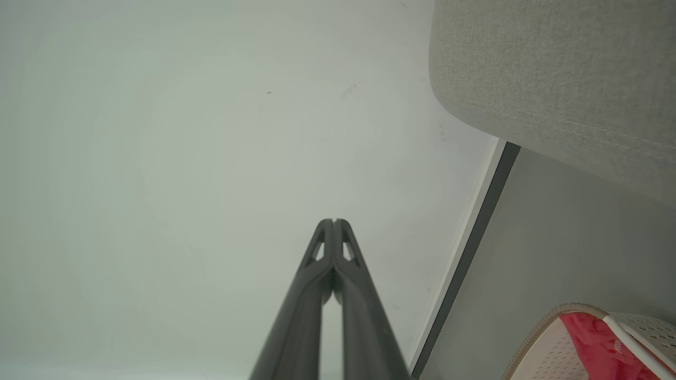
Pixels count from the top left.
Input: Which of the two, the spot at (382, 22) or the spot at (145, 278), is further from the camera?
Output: the spot at (145, 278)
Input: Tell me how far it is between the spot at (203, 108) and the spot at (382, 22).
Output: 39.8 cm
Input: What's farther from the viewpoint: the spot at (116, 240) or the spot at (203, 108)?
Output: the spot at (116, 240)
